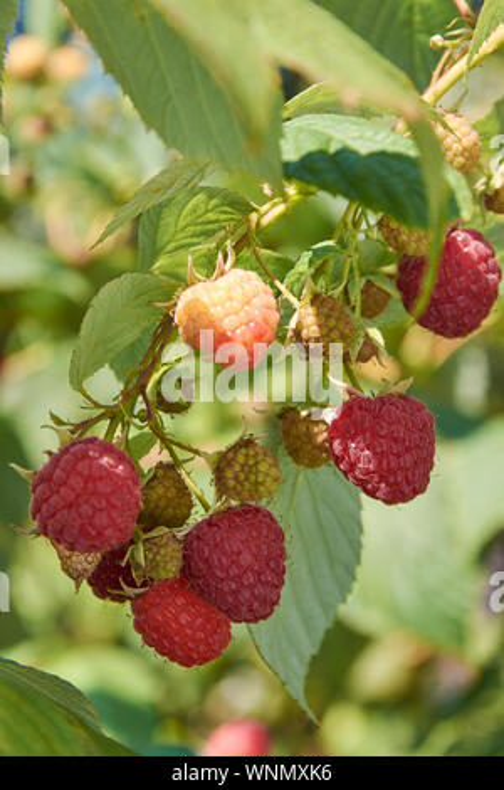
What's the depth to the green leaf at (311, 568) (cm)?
35
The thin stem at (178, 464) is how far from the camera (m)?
0.30
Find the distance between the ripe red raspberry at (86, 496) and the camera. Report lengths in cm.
28
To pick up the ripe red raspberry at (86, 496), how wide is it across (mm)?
20
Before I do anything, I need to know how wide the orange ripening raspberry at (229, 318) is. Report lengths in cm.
2
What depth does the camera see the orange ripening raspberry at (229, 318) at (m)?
0.27
